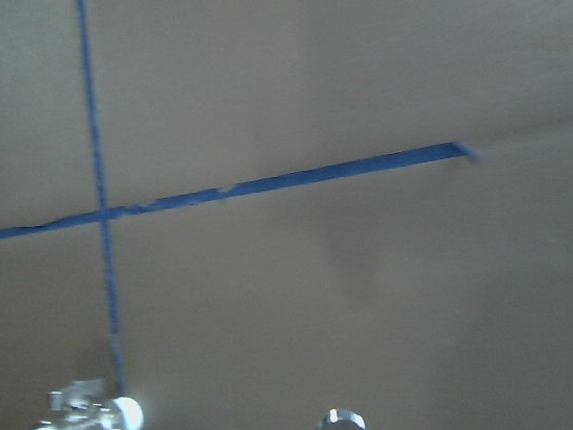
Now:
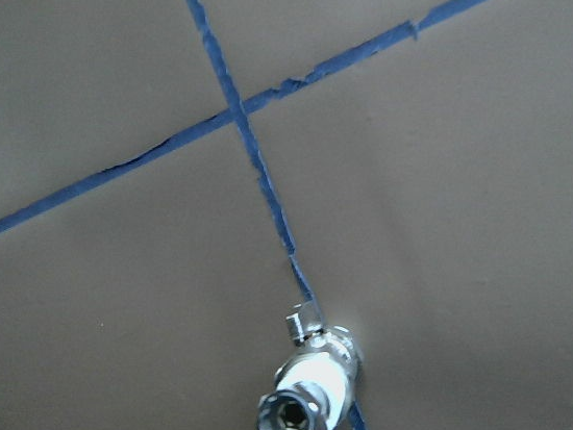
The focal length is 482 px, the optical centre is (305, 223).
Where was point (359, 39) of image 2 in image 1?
[186, 189]
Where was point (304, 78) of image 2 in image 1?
[146, 206]
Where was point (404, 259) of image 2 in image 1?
[179, 366]
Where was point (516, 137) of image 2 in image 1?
[269, 304]
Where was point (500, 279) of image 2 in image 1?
[235, 408]
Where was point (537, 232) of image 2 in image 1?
[266, 383]
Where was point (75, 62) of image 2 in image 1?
[19, 143]
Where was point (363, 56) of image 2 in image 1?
[185, 203]
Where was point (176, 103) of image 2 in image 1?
[69, 195]
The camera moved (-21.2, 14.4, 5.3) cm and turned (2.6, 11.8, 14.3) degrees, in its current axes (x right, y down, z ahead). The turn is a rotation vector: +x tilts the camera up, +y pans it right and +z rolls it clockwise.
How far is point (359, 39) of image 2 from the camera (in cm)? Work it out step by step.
Same point in image 1: (186, 189)
Lens distortion: small
Corrected for the turn = (186, 189) rotated by (-2.6, -11.8, -14.3) degrees = (72, 255)
Parallax in x = 72 - 359 = -287 px
Pixels from centre = 72 - 305 = -233 px
Depth = (focal length * move right - pixels from centre * move ahead) / parallax = (482 * (-21.2) - (-233) * 5.3) / (-287) = (-10218.4 - (-1234.9)) / (-287) = -8983.5 / (-287) = 31.3 cm
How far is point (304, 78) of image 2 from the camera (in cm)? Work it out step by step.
Same point in image 1: (146, 206)
Lens distortion: small
Corrected for the turn = (146, 206) rotated by (-2.6, -11.8, -14.3) degrees = (31, 284)
Parallax in x = 31 - 304 = -273 px
Pixels from centre = 31 - 305 = -274 px
Depth = (focal length * move right - pixels from centre * move ahead) / parallax = (482 * (-21.2) - (-274) * 5.3) / (-273) = (-10218.4 - (-1452.2)) / (-273) = -8766.2 / (-273) = 32.1 cm
